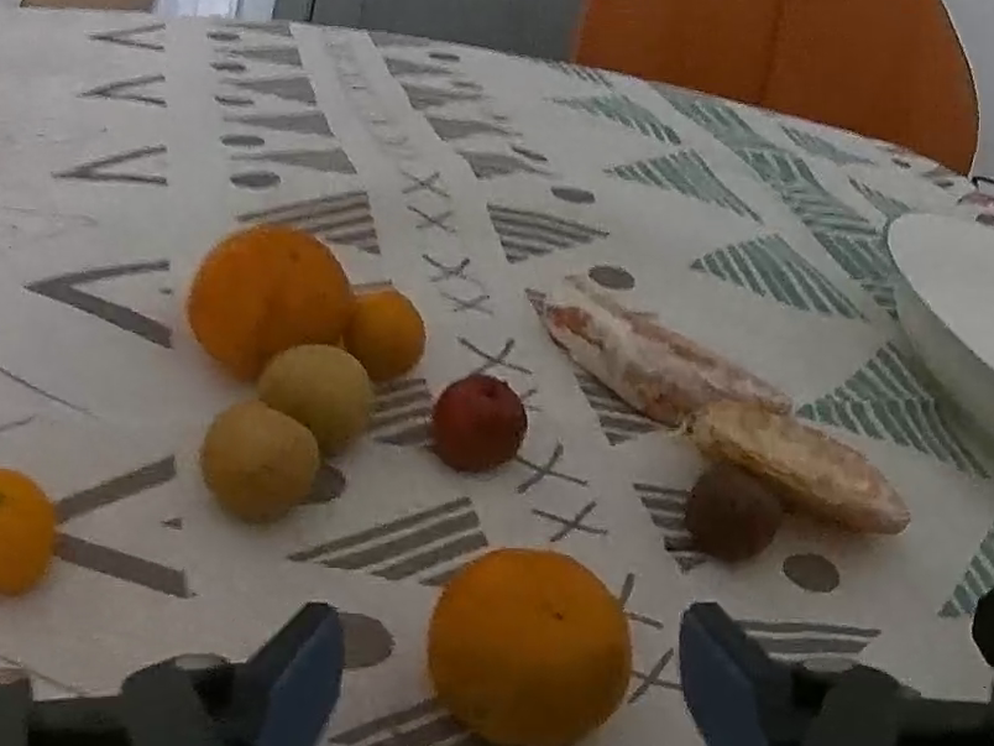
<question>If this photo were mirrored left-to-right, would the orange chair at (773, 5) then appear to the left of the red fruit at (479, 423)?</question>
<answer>yes</answer>
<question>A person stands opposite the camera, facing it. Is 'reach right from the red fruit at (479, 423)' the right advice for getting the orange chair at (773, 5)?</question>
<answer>no</answer>
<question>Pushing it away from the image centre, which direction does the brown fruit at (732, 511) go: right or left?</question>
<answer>right</answer>
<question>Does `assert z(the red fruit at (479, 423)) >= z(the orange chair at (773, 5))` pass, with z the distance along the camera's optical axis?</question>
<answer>no</answer>
